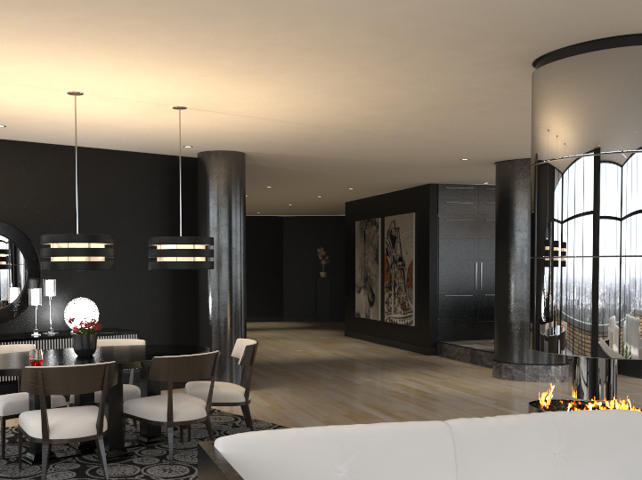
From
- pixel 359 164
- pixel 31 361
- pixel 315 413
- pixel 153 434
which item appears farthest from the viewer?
pixel 359 164

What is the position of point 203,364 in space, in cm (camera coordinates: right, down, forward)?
(-86, 91, 564)

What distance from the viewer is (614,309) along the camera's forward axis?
4.61 metres

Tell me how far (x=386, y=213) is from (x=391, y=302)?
5.25ft

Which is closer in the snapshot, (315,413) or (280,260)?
(315,413)

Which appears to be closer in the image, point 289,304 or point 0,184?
point 0,184

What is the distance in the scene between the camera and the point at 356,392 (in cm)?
885

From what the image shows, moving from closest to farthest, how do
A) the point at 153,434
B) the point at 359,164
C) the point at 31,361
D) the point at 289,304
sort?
1. the point at 31,361
2. the point at 153,434
3. the point at 359,164
4. the point at 289,304

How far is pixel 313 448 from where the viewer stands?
2.96 metres

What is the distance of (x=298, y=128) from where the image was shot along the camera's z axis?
7.51m

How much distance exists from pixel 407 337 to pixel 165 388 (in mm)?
5451

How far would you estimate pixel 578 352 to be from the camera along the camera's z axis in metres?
4.73

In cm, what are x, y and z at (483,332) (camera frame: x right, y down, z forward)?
(264, 150, 1286)

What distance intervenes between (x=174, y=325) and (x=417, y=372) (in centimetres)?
342

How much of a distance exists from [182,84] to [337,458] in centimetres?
347

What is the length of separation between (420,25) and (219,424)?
404cm

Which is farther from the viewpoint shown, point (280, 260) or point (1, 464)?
point (280, 260)

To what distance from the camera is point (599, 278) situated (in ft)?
15.3

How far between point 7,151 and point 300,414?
156 inches

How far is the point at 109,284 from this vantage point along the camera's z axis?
8547 mm

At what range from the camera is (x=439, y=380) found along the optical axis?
9.86 meters

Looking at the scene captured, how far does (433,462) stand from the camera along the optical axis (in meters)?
3.10

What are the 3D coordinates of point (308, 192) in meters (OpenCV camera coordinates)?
(-0.23, -0.83, 13.97)
